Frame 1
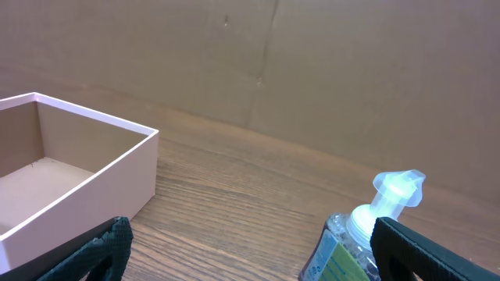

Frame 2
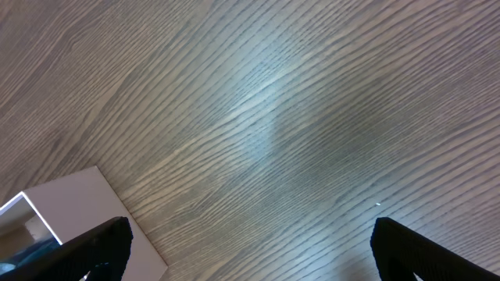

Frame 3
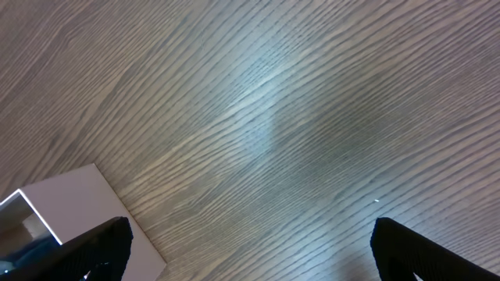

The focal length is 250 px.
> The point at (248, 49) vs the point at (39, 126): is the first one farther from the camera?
No.
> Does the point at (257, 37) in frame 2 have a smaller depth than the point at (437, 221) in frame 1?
Yes.
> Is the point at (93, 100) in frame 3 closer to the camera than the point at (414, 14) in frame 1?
Yes.
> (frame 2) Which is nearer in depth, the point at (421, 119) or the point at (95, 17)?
point at (421, 119)
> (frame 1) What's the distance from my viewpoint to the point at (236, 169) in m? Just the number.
0.470
